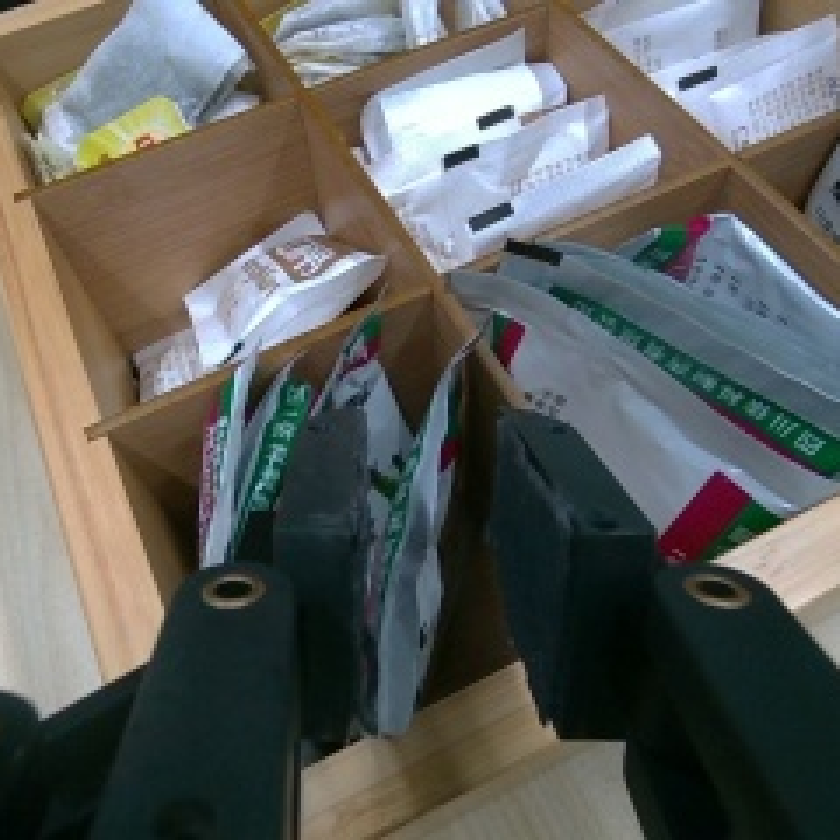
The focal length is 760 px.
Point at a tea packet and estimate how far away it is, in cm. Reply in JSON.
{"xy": [295, 281], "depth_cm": 17.0}
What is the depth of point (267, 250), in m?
0.203
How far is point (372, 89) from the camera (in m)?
0.190
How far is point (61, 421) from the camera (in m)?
0.139
